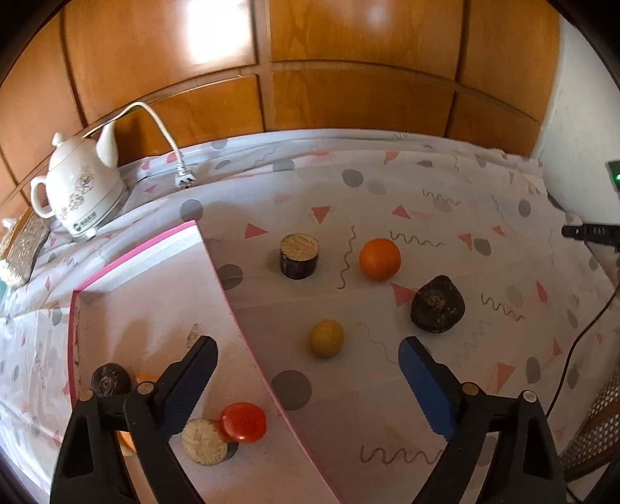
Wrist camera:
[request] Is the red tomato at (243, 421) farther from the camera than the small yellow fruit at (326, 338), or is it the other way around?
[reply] I'd go with the small yellow fruit.
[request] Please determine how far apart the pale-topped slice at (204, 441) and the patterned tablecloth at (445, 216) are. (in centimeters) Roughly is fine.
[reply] It comes to 36 centimeters.
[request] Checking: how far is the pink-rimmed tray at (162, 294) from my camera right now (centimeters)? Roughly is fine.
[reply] Maybe 21 centimeters.
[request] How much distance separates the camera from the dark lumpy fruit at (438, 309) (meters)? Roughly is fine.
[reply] Around 0.18 meters.
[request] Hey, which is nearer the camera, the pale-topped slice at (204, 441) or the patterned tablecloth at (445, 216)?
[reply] The pale-topped slice.
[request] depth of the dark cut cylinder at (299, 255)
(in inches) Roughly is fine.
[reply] Around 8 inches.
